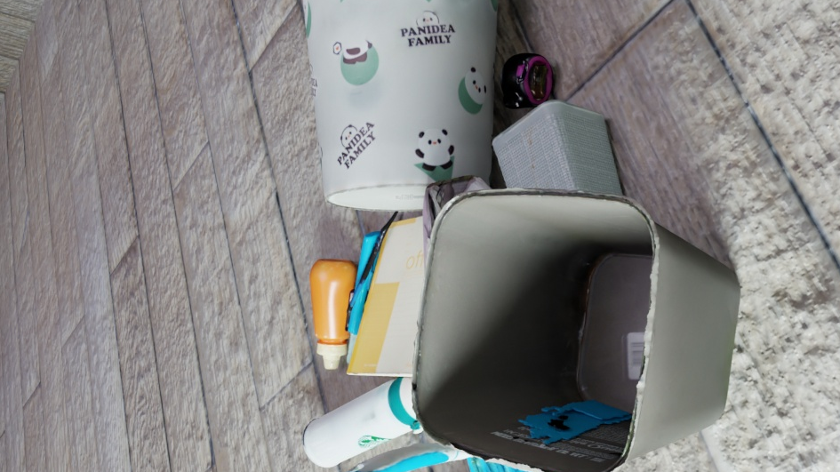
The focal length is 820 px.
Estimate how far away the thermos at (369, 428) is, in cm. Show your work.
Edges: (303, 448), (413, 404)
Real size across the view ≈ 14.5 cm
Apparent size = √((413 − 303)² + (448 − 404)²) = 118 px
Distance = focal length × real size / apparent size = 820 × 14.5 / 118 = 100.8 cm
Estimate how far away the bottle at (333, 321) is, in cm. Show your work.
Edges: (333, 259), (333, 370)
Real size across the view ≈ 15.0 cm
Apparent size = 370 − 259 = 111 px
Distance = focal length × real size / apparent size = 820 × 15.0 / 111 = 110.8 cm
